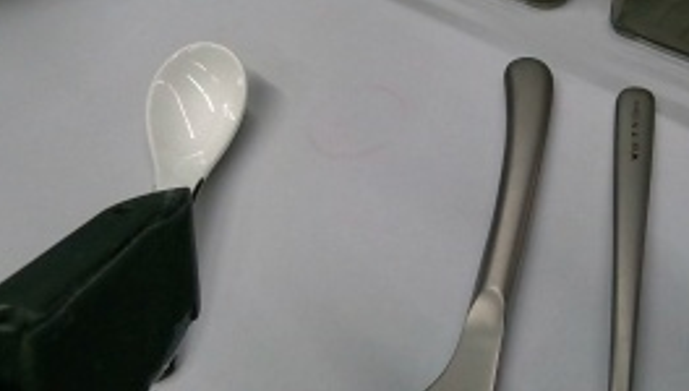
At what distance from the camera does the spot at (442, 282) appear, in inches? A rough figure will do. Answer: Around 7 inches.
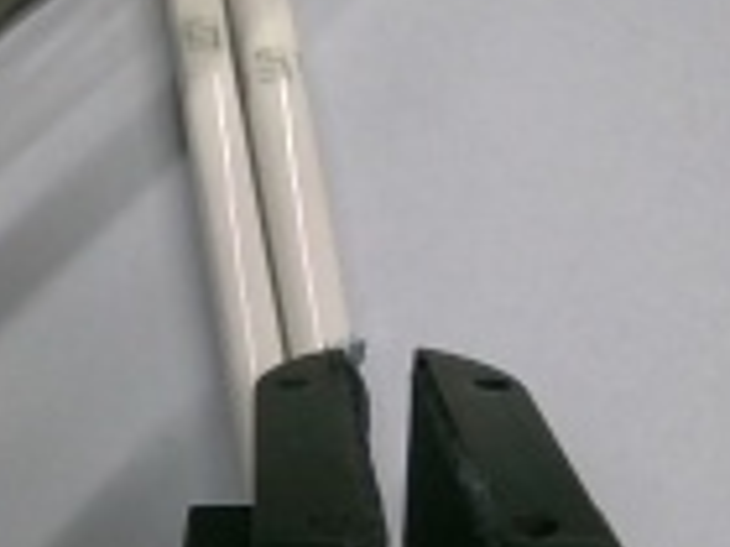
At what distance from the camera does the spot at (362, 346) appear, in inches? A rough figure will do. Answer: Around 5 inches.
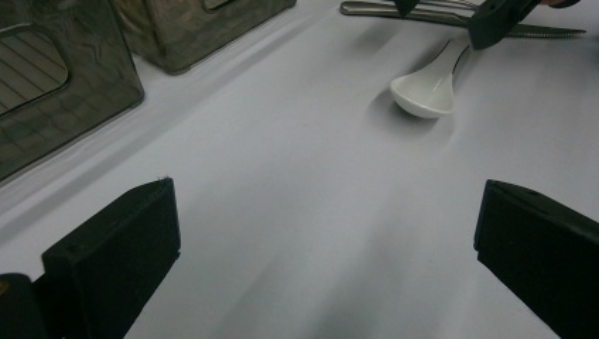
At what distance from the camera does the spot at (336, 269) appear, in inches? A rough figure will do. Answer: Around 6 inches.
